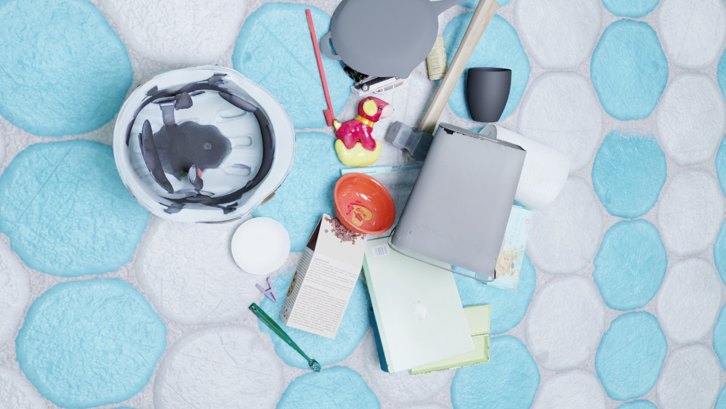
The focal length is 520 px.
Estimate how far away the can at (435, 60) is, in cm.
101.0
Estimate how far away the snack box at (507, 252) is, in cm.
109.5
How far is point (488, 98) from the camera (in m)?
1.000
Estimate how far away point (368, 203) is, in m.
0.943
